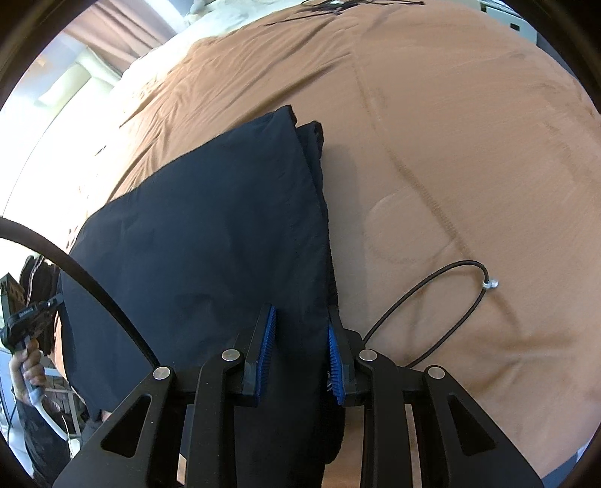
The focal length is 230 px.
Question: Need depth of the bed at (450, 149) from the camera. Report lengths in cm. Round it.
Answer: around 11 cm

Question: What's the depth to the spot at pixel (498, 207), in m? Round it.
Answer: around 0.10 m

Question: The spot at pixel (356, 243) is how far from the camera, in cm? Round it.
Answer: around 13 cm

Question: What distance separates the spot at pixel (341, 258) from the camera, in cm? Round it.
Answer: around 13 cm

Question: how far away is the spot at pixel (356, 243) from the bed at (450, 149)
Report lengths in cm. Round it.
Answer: around 9 cm

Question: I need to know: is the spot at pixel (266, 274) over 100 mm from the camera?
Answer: yep

